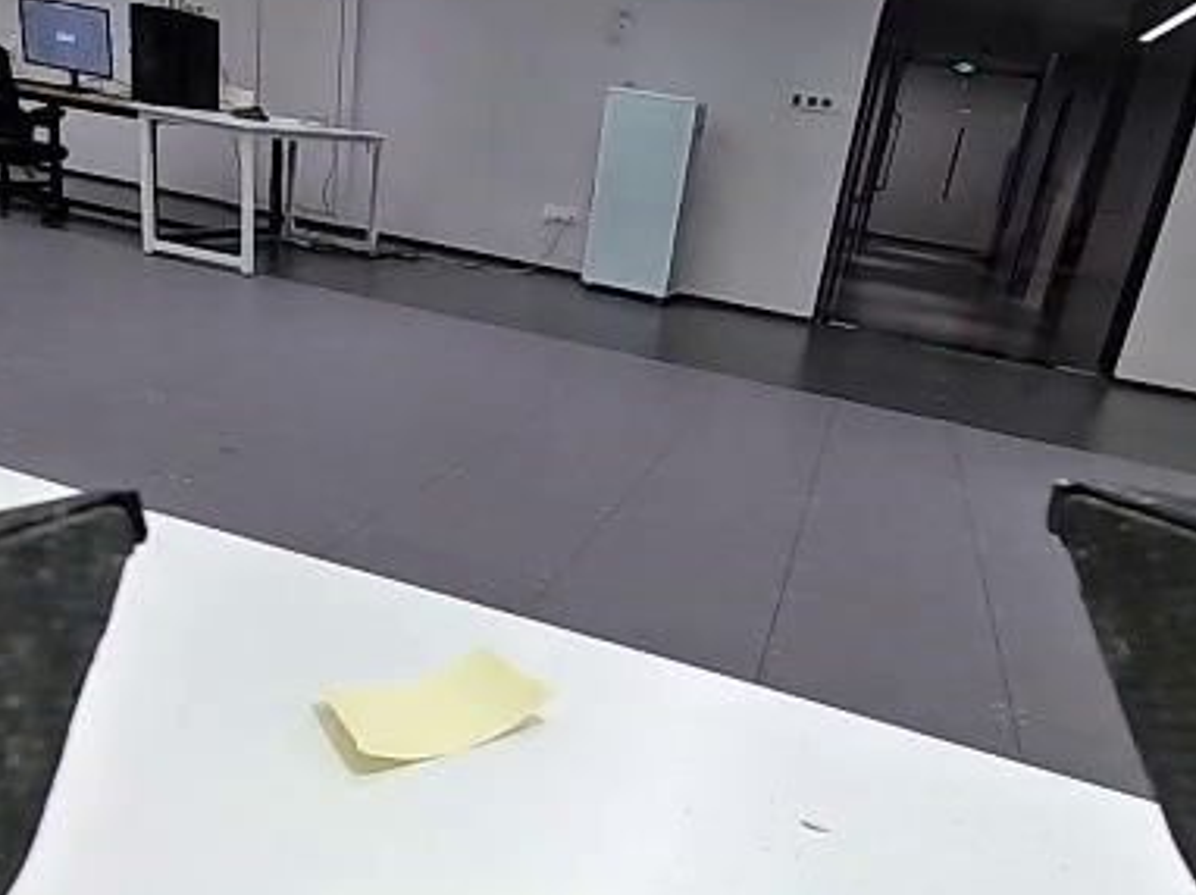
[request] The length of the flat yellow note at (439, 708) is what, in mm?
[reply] 102 millimeters
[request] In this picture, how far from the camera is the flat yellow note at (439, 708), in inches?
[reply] 17.7 inches
